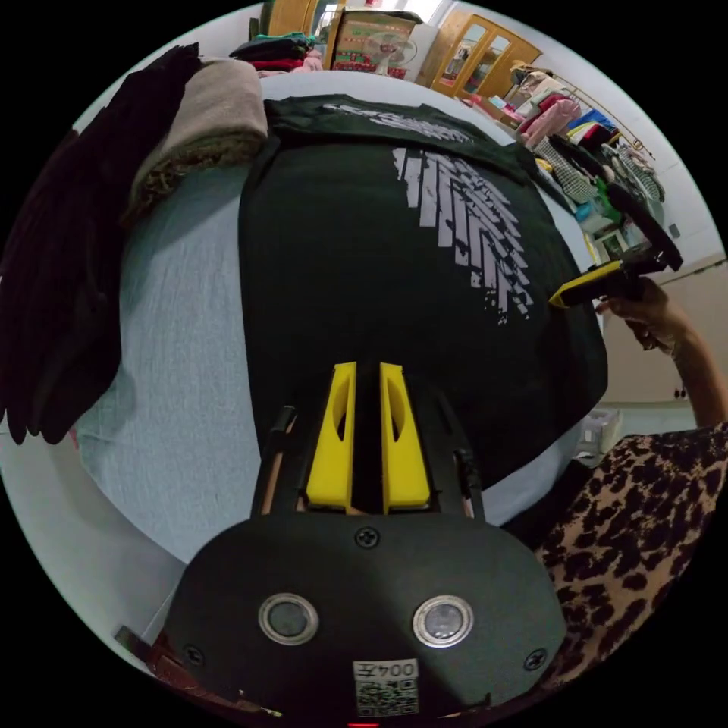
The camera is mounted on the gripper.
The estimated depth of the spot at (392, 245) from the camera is 19 centimetres.
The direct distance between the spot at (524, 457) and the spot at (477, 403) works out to 11 centimetres.
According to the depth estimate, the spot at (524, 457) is 20 centimetres from the camera.
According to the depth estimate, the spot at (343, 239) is 18 centimetres from the camera.
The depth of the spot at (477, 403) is 19 centimetres.
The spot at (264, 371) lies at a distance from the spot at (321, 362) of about 5 centimetres.
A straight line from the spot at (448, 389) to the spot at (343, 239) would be 17 centimetres long.
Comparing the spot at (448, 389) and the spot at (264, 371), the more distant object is the spot at (448, 389).
